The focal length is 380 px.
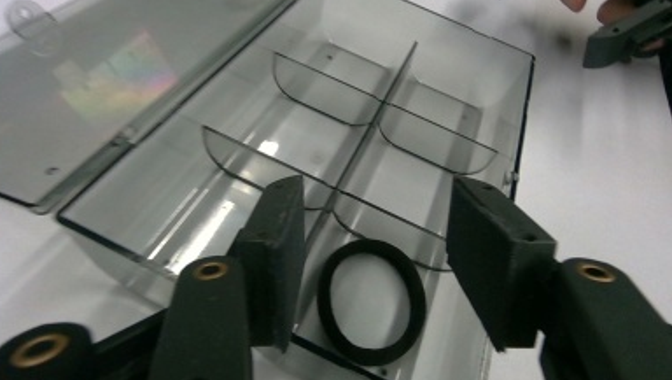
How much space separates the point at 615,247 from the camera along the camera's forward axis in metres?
0.191

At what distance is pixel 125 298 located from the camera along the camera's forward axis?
0.455 feet

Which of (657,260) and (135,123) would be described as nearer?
(135,123)

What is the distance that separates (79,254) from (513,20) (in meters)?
0.334

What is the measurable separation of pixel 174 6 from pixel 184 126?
0.139m

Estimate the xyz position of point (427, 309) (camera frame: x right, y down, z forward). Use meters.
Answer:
(0.038, 0.049, 0.156)

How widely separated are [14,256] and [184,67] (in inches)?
4.71

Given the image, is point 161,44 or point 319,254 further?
point 161,44

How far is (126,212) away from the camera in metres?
0.143

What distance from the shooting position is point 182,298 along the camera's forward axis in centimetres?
6.1

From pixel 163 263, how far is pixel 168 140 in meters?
0.047

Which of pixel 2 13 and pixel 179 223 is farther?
pixel 2 13

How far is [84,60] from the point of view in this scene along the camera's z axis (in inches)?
7.88

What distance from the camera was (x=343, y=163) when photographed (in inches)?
7.51

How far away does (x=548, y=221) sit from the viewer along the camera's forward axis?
19.3cm

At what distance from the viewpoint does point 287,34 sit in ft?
0.644

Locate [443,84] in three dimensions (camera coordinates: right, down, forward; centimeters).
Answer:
(6.6, -6.5, 23.1)
